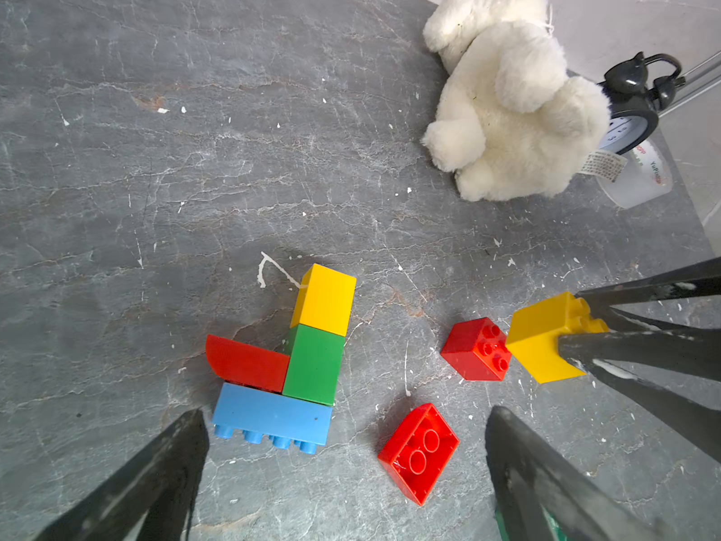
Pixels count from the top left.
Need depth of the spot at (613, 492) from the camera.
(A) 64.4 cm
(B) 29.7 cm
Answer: B
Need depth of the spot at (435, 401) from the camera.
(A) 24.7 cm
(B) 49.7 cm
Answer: A
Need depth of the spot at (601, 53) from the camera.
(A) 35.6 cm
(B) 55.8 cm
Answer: B
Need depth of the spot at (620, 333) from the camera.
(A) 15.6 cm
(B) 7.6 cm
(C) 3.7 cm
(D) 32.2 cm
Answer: A
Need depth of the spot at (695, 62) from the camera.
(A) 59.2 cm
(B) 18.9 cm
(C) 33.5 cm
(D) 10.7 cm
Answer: A
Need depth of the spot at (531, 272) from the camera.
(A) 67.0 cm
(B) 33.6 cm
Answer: B
